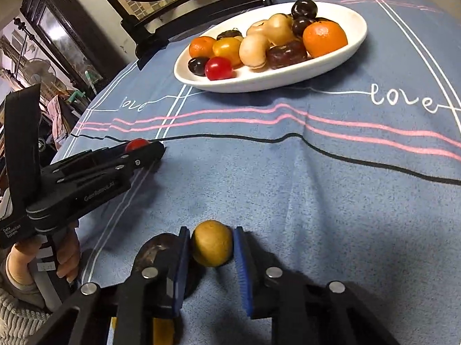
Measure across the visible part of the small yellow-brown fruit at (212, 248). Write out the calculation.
Real size ≈ 2.9 cm
Edges: (212, 219), (212, 267)
Size in pixels = 267 - 219 = 48 px
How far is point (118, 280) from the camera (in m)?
0.150
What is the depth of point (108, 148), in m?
0.205
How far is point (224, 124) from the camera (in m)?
0.188
